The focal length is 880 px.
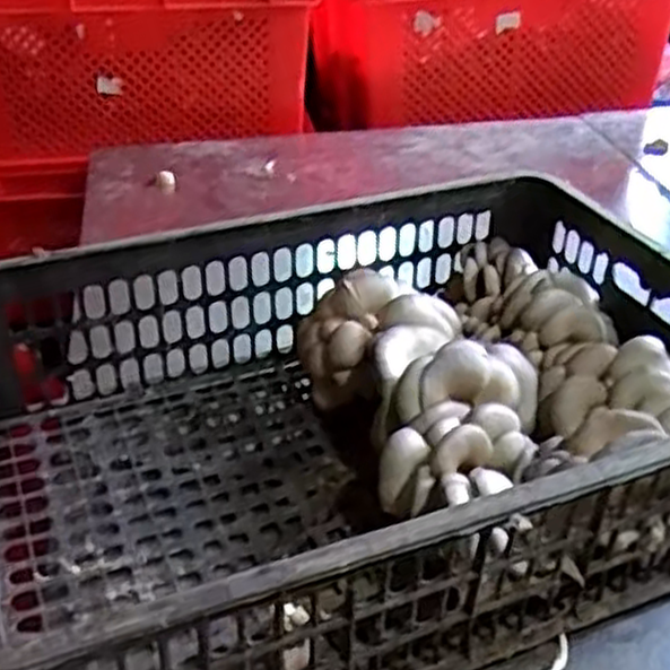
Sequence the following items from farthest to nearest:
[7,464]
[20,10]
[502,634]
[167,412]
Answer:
[20,10], [167,412], [7,464], [502,634]

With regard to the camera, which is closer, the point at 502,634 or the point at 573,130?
the point at 502,634

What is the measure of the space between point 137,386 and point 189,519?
0.171m

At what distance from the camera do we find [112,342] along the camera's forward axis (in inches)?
31.15

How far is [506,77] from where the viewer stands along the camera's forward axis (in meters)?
1.428

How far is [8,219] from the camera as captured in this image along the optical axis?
1.468 meters

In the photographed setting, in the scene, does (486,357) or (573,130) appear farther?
(573,130)

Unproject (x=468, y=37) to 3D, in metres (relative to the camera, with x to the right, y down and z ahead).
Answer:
(0.209, -0.465, 1.367)

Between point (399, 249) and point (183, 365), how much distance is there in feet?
0.771

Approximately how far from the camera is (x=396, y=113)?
4.822ft

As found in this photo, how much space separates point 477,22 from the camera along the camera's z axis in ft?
4.408

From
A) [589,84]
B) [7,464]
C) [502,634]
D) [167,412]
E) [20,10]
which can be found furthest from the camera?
[589,84]

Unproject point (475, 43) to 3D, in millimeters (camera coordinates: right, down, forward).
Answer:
(221, -459, 1377)

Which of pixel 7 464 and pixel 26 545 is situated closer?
pixel 26 545

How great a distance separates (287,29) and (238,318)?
641 millimetres

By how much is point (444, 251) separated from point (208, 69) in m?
0.641

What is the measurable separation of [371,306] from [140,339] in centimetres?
21.1

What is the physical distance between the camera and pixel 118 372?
2.665 ft

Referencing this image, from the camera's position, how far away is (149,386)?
829 millimetres

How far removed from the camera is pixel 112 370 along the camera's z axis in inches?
31.86

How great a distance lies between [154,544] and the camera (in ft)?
2.243

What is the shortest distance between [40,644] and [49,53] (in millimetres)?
1094

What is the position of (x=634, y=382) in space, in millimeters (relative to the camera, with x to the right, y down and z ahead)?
(242, 38, 717)
